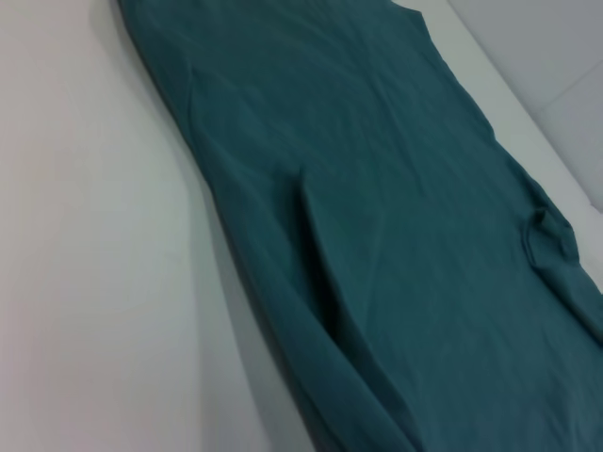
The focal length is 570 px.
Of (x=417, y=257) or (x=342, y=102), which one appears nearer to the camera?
(x=417, y=257)

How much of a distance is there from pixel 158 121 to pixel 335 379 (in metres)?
0.151

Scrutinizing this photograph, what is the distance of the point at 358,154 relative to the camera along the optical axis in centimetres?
41.6

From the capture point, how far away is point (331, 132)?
0.408 m

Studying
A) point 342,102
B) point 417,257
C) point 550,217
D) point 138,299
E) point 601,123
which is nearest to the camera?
point 138,299

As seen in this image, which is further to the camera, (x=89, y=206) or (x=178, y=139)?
(x=178, y=139)

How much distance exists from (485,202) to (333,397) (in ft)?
1.172

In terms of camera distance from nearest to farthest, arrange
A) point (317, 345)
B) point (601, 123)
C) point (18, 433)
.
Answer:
point (18, 433) → point (317, 345) → point (601, 123)

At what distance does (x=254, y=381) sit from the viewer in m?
0.224

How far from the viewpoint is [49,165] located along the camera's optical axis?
22.3 cm

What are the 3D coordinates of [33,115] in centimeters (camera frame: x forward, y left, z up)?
(23.3, 10.5, 4.6)

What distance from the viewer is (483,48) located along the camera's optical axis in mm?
1119

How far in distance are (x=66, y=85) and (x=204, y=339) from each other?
0.131 m

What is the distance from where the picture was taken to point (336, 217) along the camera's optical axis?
33.1 centimetres

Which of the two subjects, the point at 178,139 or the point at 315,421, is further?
the point at 178,139

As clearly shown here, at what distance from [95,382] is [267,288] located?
3.35 inches

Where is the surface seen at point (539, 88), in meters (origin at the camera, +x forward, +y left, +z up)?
(1.035, -0.435, 0.253)

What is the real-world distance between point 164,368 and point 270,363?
1.96 inches

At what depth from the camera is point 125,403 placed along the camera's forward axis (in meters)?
0.184

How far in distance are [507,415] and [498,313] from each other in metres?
0.095

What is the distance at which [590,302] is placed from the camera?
0.531 meters

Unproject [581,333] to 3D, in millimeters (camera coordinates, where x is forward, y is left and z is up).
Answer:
(496, -245, -89)

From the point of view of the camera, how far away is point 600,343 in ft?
1.689
